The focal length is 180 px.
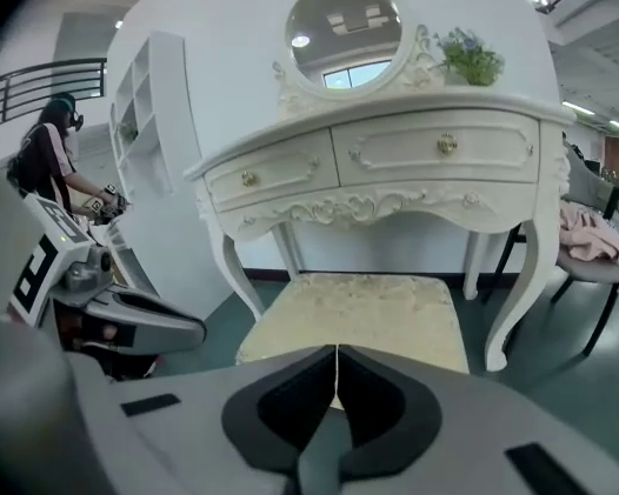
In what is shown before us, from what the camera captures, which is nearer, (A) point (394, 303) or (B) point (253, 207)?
(A) point (394, 303)

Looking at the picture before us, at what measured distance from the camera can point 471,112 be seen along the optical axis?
0.553ft

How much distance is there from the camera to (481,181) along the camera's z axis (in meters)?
0.205

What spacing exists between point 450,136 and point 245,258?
1.358m

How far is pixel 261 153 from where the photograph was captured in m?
0.375

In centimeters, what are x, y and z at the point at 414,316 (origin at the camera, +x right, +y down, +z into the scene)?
(16.4, 11.0, 23.8)

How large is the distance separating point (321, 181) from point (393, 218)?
1.646ft

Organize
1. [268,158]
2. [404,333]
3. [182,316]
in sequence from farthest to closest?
[268,158], [404,333], [182,316]

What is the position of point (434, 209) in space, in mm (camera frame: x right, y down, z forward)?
(225, -71, 271)

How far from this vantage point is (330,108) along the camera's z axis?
26.7 centimetres

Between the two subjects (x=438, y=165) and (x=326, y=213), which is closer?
(x=438, y=165)

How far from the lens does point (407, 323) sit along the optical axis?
0.761ft

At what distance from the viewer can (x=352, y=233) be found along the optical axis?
33.23 inches

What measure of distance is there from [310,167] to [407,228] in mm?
570

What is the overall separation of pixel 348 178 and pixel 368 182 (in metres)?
0.040

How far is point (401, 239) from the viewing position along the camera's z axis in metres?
0.746

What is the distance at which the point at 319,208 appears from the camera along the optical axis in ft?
1.237

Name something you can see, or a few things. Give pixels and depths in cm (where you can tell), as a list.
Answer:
- white dressing table [427,151]: 23.8 cm
- oval mirror [345,24]
- small potted plant [472,61]
